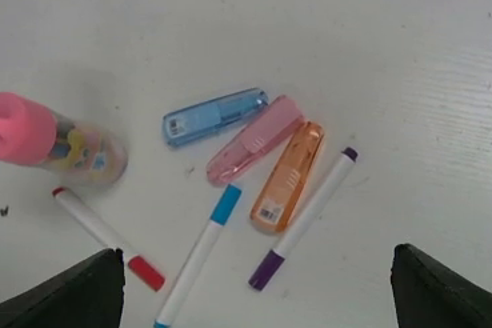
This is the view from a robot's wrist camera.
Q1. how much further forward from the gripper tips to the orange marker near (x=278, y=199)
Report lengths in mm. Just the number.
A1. 157

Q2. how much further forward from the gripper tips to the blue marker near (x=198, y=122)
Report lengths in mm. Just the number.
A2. 217

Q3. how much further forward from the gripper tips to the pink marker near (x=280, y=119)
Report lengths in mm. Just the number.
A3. 208

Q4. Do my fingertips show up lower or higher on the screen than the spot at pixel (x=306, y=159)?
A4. lower

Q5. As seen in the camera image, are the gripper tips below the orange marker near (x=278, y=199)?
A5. yes

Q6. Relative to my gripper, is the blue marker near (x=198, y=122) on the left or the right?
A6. left

